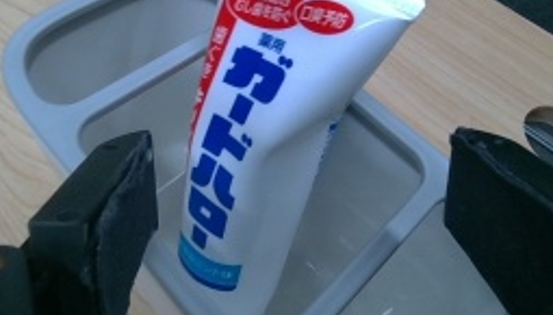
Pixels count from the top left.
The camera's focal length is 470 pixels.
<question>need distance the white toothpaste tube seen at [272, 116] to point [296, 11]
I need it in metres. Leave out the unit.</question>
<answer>0.025</answer>
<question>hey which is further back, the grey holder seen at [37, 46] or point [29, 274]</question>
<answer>grey holder seen at [37, 46]</answer>
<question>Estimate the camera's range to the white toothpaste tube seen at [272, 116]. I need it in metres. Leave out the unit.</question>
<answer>0.113</answer>
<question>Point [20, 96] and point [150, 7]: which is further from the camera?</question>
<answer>point [150, 7]</answer>
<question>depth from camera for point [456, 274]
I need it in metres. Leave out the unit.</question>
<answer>0.115</answer>
